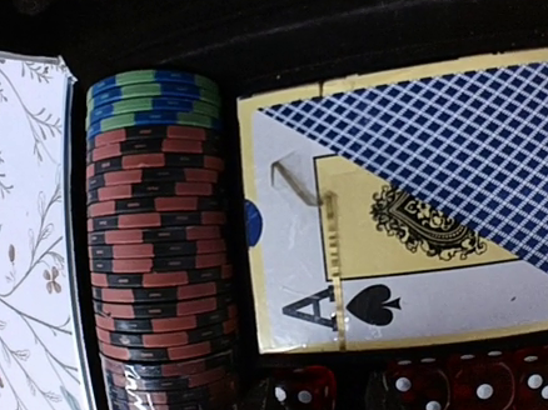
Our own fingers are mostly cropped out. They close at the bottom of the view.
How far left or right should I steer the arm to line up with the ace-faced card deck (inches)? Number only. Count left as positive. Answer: -0.9
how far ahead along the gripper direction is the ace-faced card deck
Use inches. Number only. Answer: 0.7
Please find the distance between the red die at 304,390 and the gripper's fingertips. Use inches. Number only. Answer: 0.3
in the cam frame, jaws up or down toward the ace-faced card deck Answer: up
